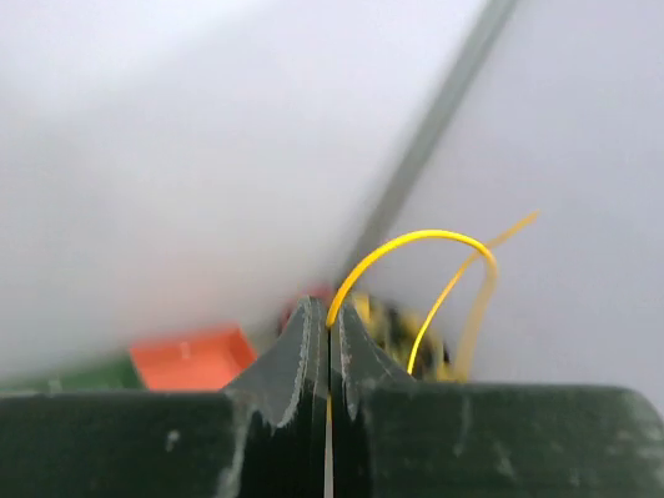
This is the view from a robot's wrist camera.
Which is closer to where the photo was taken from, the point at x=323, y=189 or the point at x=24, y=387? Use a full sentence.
Of the point at x=24, y=387 and the point at x=323, y=189, the one nearer the lens is the point at x=24, y=387.
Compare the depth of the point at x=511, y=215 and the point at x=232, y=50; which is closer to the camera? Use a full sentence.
Of the point at x=511, y=215 and the point at x=232, y=50, nearest the camera position is the point at x=232, y=50.
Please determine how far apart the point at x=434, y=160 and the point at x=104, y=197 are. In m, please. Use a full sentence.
From the point at x=434, y=160 to the point at x=104, y=197 it is 0.514 metres.
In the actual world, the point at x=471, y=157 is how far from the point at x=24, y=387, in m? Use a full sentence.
The estimated distance from the point at x=24, y=387 to the point at x=471, y=157 is 0.701 metres.
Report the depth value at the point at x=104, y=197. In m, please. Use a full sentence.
Along the camera's viewing axis, the point at x=104, y=197 is 0.554 metres out.
